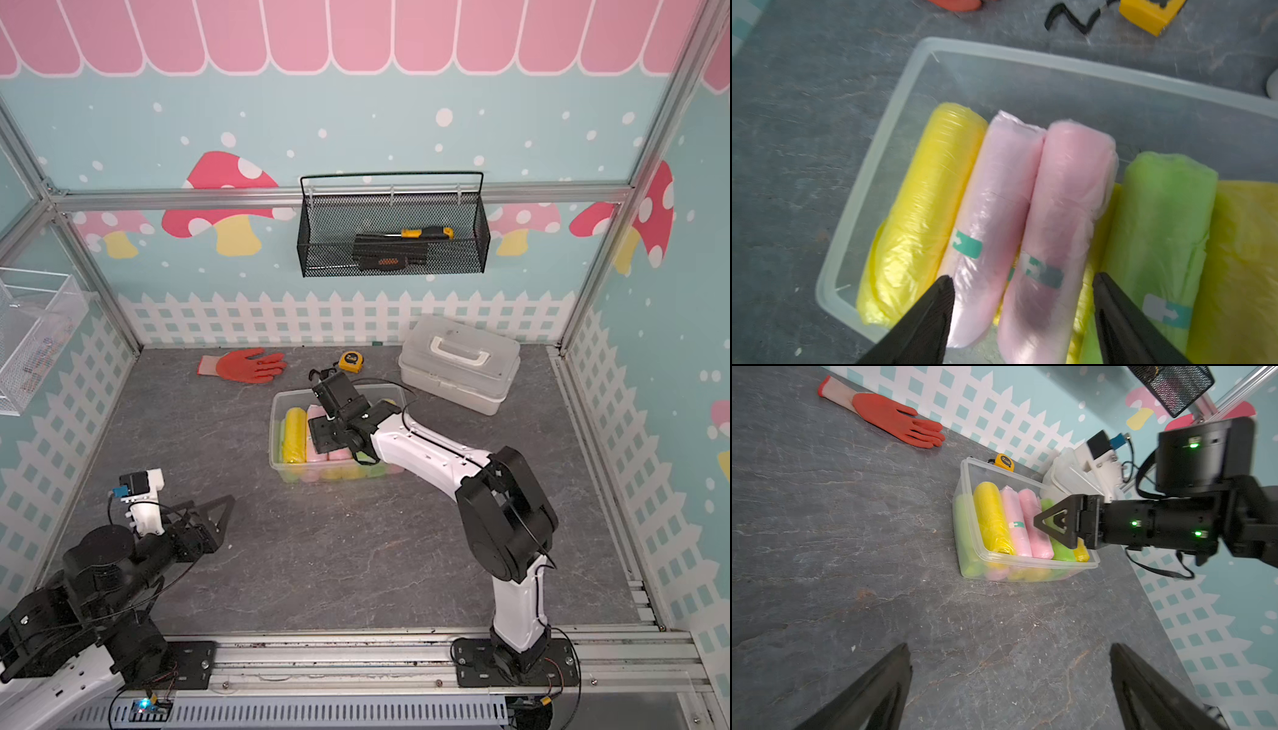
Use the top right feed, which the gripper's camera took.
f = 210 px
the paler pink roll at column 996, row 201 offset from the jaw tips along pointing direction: 5.0 centimetres.
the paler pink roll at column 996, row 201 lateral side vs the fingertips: Left.
